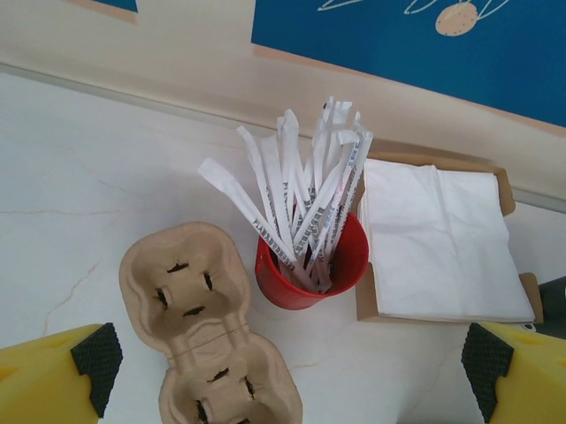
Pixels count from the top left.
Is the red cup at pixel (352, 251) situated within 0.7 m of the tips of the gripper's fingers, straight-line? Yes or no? Yes
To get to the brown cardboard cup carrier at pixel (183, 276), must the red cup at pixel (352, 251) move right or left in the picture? Left
